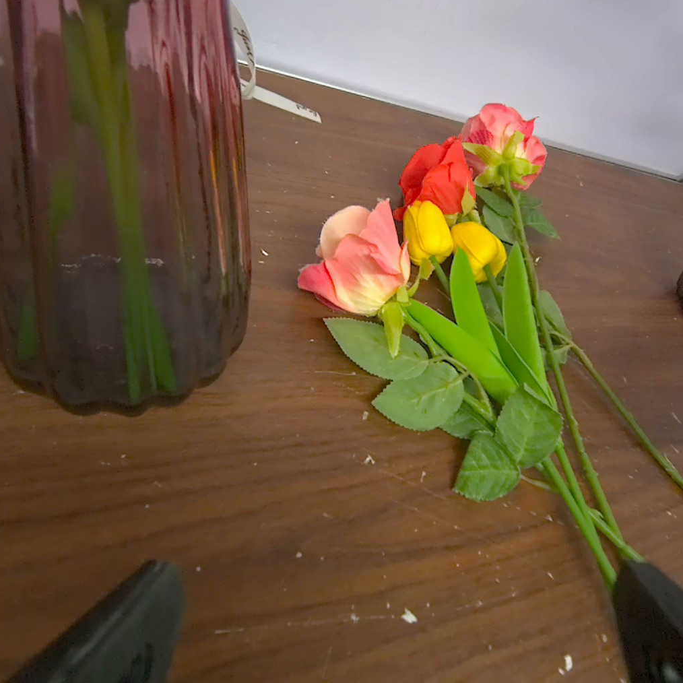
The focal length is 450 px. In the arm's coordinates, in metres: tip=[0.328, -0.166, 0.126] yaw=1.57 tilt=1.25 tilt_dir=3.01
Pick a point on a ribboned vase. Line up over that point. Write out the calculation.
Ribboned vase: pixel (95, 154)
Where the gripper would land: (282, 659)
Gap right in the picture: about -0.090 m
Gap up in the picture: about 0.084 m
Picture right, in the arm's axes = (cos(yaw), sin(yaw)) = (cos(1.57), sin(1.57)) = (0.001, 1.000)
Picture up, in the arm's axes = (-sin(yaw), cos(yaw)) = (-1.000, 0.001)
Move = gap right * picture right + gap up * picture up = -0.090 * (0.001, 1.000) + 0.084 * (-1.000, 0.001) = (-0.084, -0.090) m
New position = tip + move = (0.328, -0.166) + (-0.084, -0.090) = (0.244, -0.256) m
Length of the move = sqrt((-0.084)^2 + (-0.090)^2) = 0.123 m
Already lined up (within 0.02 m)? 0.123 >= 0.02, so no
